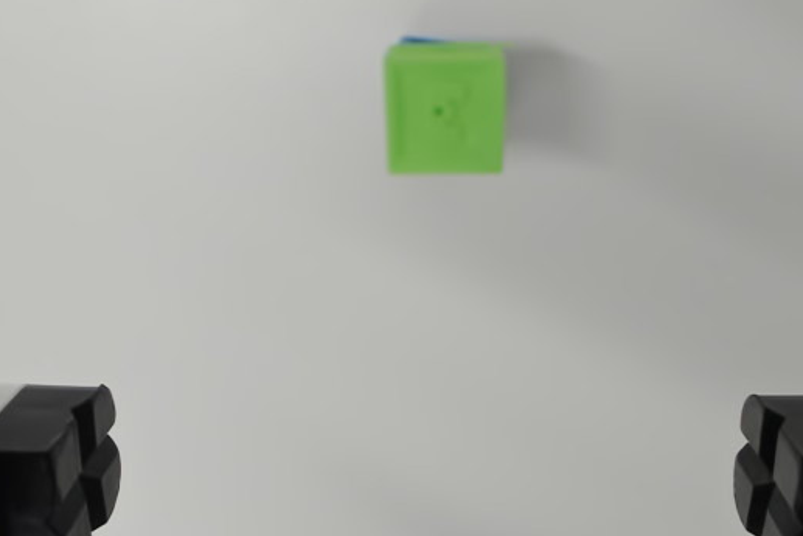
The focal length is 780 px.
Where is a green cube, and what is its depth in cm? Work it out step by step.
Position in the image: (443, 86)
Edges: (387, 107), (504, 107)
Span in the image = 504 - 387 = 117 px
True span ≈ 5.3 cm
Depth = focal length × true span / span in the image = 780 × 5.3 / 117 = 35.3 cm
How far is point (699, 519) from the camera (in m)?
0.541
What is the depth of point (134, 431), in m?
0.526
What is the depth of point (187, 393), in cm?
51.9
